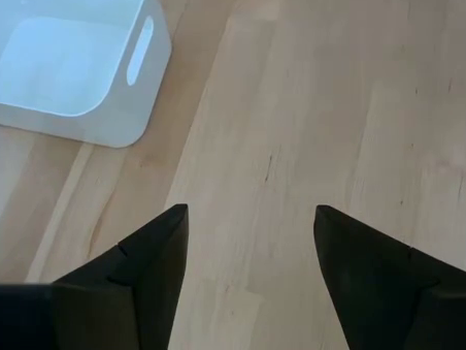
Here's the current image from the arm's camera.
- How far is the white bin at 48,64 laterally from where the fingertips are (inches)? A rough figure will do.
- 7 inches left
- What's the z-distance of the white bin at 48,64 from the camera (inches)? A rough figure will do.
- 13 inches
- From the end effector's own viewpoint, up or down to point at the white bin at 48,64?
- up
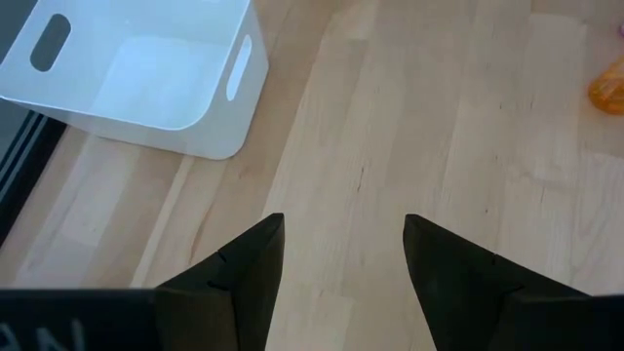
- How far is the orange bottle at 605,92 laterally from where the fingertips are (inches)? A rough figure will do.
- 9 inches right
- What's the z-distance of the orange bottle at 605,92 from the camera (inches)? A rough figure will do.
- 10 inches
- From the end effector's own viewpoint, up or down to point at the orange bottle at 605,92?
- up
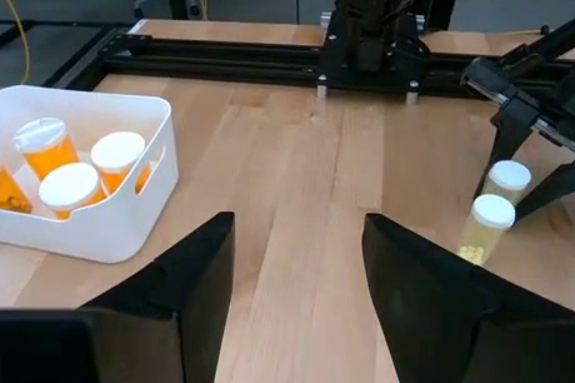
- How far is the white bin at 103,234 laterally from where the fingertips are (inches)? A rough figure will do.
- 5 inches left
- What's the z-distance of the cap at 491,209 from the camera (inches)? A rough figure will do.
- 11 inches
- From the end effector's own viewpoint, up or down to point at the white bin at 103,234?
- down
